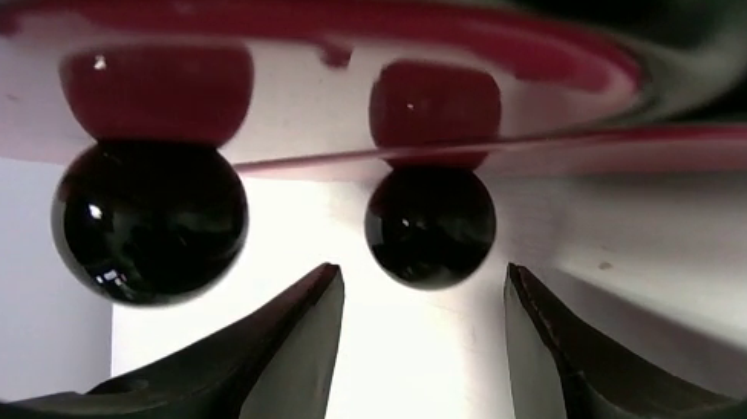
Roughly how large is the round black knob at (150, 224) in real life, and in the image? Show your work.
Physical size: about 2.6 cm
Opposite edges: (150, 142), (150, 305)
Size in pixels = 305 - 142 = 163 px
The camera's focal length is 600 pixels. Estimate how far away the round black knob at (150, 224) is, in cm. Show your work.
Distance = focal length * physical size / size in pixels = 600 * 2.6 / 163 = 9.6 cm
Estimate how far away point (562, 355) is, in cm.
9.0
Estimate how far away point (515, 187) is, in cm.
16.7
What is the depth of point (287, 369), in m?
0.10
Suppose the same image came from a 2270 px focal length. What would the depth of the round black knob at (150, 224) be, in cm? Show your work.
Distance = focal length * physical size / size in pixels = 2270 * 2.6 / 163 = 36.2 cm
